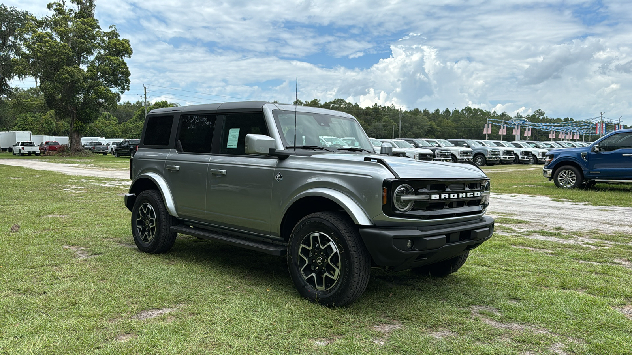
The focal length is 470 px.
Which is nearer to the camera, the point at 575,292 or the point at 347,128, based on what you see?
the point at 575,292

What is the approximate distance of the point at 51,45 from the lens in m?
38.4

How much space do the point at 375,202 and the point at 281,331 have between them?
127 cm

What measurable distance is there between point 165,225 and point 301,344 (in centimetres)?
308

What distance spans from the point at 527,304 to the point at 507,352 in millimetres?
1111

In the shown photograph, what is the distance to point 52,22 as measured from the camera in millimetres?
42125

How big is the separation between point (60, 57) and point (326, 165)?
41.7 m

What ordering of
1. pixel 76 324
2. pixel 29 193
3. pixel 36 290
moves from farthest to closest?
pixel 29 193 > pixel 36 290 > pixel 76 324

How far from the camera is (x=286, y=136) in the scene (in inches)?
195

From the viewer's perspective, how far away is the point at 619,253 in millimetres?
6242

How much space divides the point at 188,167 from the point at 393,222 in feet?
9.27

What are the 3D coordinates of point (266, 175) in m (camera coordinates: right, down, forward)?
(-0.50, -0.02, 4.77)

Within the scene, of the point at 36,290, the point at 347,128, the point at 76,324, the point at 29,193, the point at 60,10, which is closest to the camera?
the point at 76,324

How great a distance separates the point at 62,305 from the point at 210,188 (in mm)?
1918

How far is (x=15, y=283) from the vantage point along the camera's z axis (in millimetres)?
4613

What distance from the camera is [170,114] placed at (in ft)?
20.2

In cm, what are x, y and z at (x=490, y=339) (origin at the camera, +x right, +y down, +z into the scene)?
(130, 121, 352)

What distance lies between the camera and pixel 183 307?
4.09m

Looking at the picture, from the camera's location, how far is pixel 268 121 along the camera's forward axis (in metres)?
4.97

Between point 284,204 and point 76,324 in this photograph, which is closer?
point 76,324

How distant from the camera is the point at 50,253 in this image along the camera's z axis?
5898 millimetres

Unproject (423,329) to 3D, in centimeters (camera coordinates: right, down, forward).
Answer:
(84, 119, 369)

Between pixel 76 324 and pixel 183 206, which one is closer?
pixel 76 324
